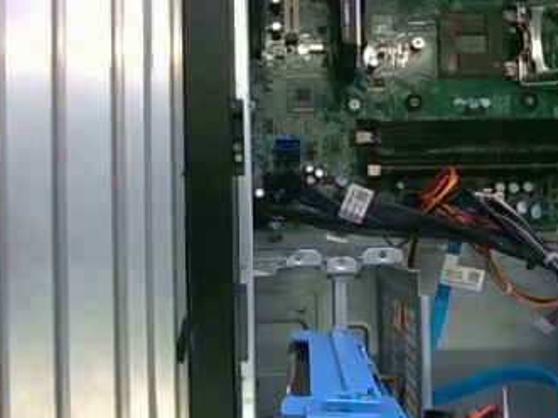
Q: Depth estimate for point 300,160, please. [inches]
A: 16.9 in.
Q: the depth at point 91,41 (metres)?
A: 0.453 m.
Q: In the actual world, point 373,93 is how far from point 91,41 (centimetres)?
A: 19.1 cm.
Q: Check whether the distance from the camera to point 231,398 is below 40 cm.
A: Yes.
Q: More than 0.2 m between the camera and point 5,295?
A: Yes.
